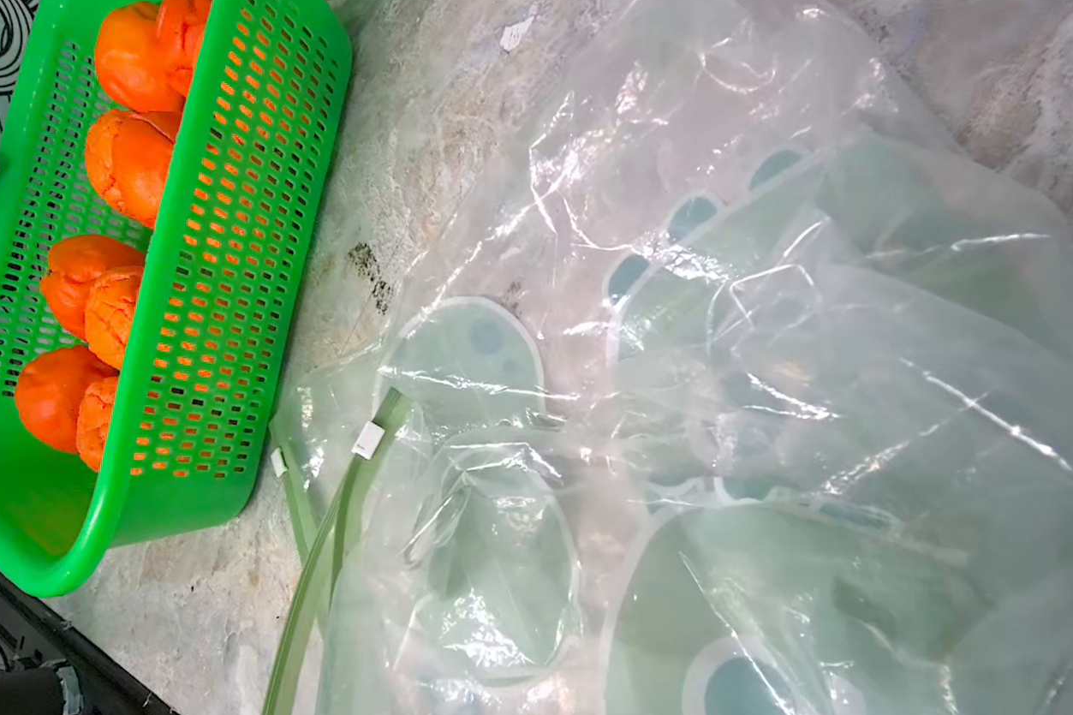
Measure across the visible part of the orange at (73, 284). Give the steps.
Actual size: about 5.6 cm
Edge pixels: (52, 311), (111, 239)
Size in the image = sqrt((111 - 52)^2 + (311 - 239)^2) = 93 px
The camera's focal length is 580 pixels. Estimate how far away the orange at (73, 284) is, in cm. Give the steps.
Distance = focal length * actual size / size in the image = 580 * 5.6 / 93 = 34.9 cm
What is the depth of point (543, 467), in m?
0.234
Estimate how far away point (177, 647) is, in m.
0.374
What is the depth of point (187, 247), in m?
0.288
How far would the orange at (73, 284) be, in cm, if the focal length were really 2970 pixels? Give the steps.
Distance = focal length * actual size / size in the image = 2970 * 5.6 / 93 = 178.8 cm
